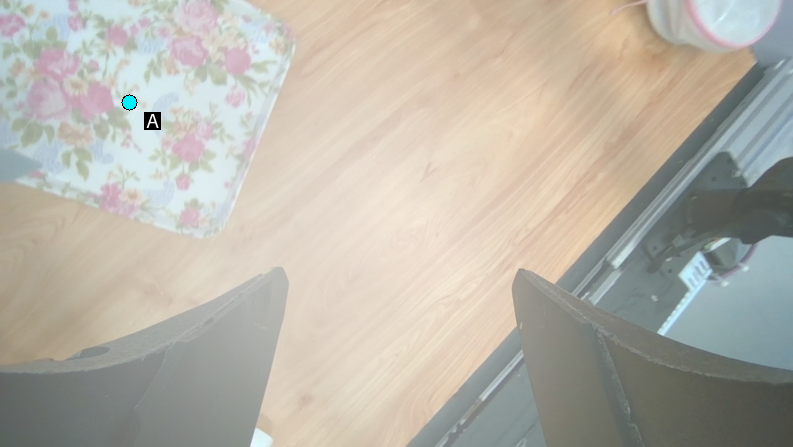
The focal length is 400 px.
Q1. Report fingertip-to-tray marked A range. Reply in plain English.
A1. Distance from the claw tips to the tray marked A is estimated at 329 mm.

